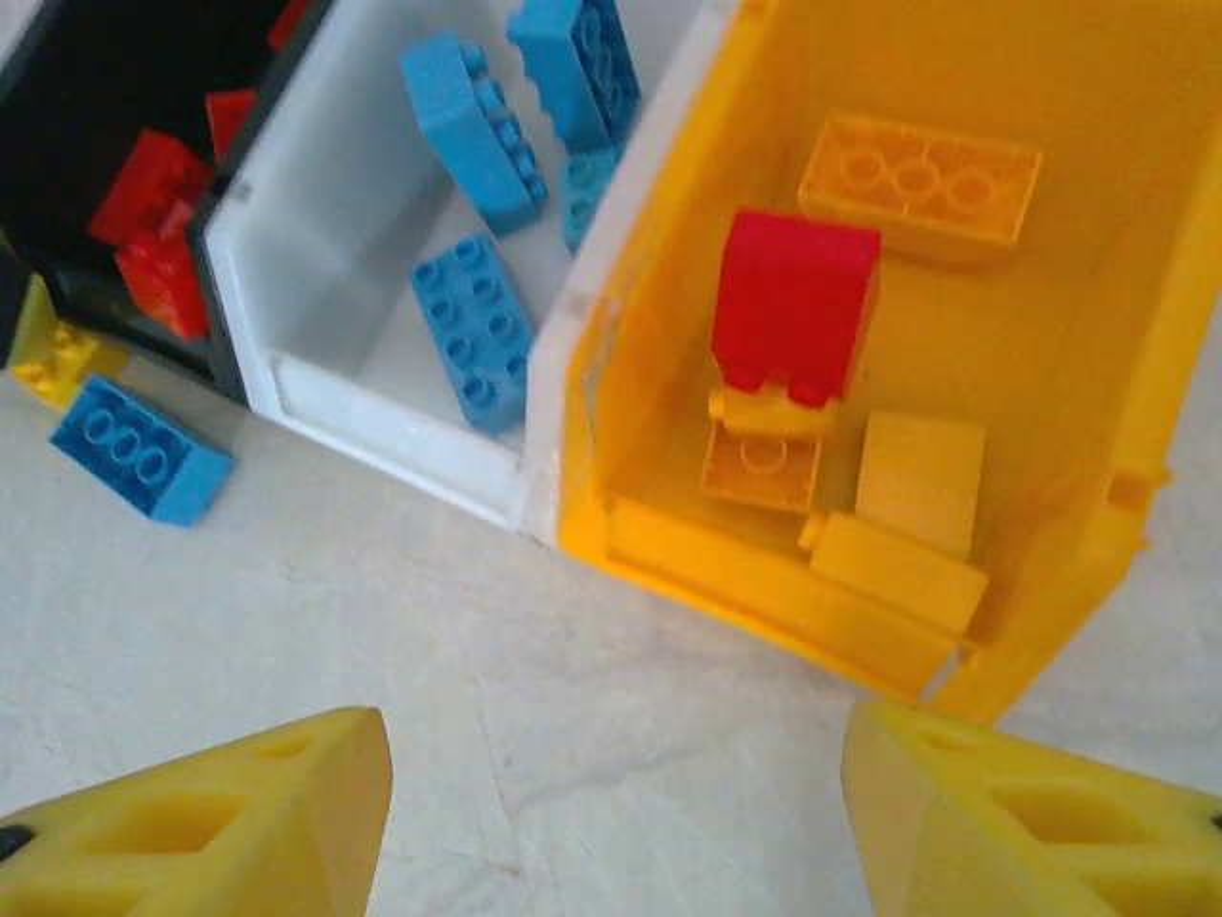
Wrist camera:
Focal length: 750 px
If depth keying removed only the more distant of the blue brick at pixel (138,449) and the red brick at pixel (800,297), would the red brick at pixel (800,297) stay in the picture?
yes
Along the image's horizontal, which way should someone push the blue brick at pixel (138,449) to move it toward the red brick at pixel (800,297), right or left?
right
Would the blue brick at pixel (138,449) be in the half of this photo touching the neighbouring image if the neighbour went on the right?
no
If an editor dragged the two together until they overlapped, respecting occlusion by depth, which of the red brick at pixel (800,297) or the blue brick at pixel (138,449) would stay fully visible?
the red brick
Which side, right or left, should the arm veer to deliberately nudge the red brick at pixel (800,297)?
right
